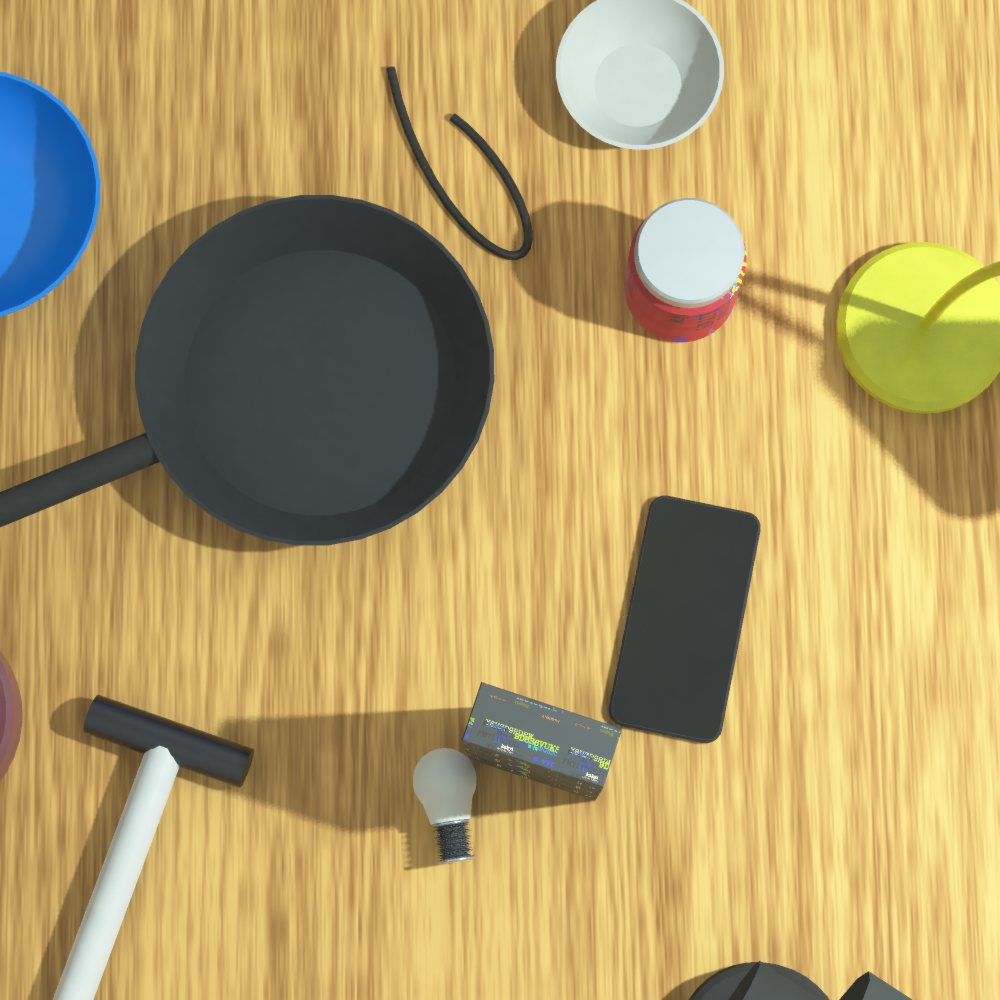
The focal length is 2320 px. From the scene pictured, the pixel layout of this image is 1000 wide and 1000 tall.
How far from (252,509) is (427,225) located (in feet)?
0.766

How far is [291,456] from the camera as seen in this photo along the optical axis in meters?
1.577

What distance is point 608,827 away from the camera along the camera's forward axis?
60.44 inches

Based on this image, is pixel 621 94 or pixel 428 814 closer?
pixel 428 814

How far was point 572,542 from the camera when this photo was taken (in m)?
1.568

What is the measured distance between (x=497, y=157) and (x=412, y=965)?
55.2 centimetres

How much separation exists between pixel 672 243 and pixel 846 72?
22.3cm

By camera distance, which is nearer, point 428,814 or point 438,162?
point 428,814

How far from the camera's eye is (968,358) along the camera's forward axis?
1.568 metres

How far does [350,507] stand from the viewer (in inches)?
61.81

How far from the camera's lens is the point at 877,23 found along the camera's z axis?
5.342 ft

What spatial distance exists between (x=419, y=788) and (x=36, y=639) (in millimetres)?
281

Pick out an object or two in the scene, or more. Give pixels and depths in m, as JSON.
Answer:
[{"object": "hammer", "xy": [138, 821], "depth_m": 1.515}, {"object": "jar", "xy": [685, 270], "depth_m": 1.496}]

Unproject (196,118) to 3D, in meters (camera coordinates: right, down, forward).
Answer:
(-0.212, -0.267, 1.623)

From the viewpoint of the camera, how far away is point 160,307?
1559 mm

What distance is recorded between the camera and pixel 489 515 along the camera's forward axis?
1.572 meters

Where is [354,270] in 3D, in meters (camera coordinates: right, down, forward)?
(-0.100, -0.158, 1.598)
